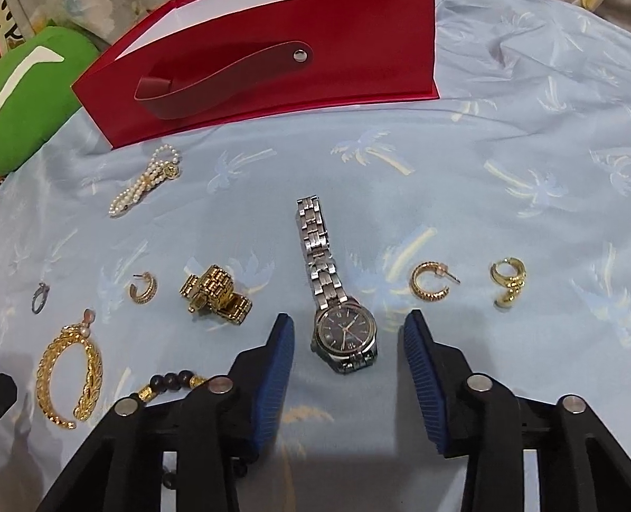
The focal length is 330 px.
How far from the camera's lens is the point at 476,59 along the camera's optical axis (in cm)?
25.2

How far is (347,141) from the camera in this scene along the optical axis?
203 millimetres

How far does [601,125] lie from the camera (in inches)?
6.66

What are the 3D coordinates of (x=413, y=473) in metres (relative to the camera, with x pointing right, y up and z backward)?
(0.032, -0.077, -0.092)

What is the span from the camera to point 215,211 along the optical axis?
190 mm

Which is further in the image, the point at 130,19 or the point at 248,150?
the point at 130,19

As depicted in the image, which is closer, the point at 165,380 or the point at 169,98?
the point at 165,380

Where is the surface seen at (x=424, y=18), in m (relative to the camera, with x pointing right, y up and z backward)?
(0.067, 0.155, -0.164)

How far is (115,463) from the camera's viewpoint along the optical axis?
0.052 meters

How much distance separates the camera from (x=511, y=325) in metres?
0.114

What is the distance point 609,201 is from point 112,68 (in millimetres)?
380

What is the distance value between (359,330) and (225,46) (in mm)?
210

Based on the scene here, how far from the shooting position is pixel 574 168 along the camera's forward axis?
0.498ft

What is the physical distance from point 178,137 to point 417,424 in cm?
26.7

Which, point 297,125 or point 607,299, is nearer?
point 607,299

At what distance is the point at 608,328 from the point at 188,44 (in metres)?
0.309

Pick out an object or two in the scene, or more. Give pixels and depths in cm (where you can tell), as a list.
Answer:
- pearl bracelet (146, 186)
- silver watch (336, 305): 13.2 cm
- gold bangle (69, 370)
- open red box (264, 62): 20.1 cm

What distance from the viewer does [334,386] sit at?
0.118 m
